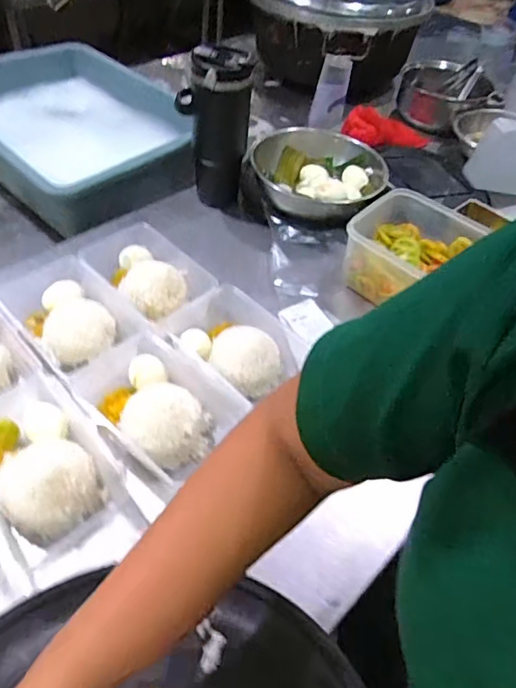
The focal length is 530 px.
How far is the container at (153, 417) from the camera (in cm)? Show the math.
Edges: (78, 369), (193, 471)
True size ≈ 17.0 cm
Size in pixels = √((193 − 78)² + (471 − 369)²) = 154 px
Distance from the camera = focal length × true size ÷ size in pixels = 530 × 17.0 ÷ 154 = 58.5 cm
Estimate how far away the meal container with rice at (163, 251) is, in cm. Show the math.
Edges: (78, 254), (217, 285)
True size ≈ 19.6 cm
Size in pixels = √((217 − 78)² + (285 − 254)²) = 142 px
Distance from the camera = focal length × true size ÷ size in pixels = 530 × 19.6 ÷ 142 = 73.2 cm
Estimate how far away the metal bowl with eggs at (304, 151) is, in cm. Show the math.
Edges: (249, 164), (388, 185)
True size ≈ 23.1 cm
Size in pixels = √((388 − 249)² + (185 − 164)²) = 141 px
Distance from the camera = focal length × true size ÷ size in pixels = 530 × 23.1 ÷ 141 = 86.8 cm
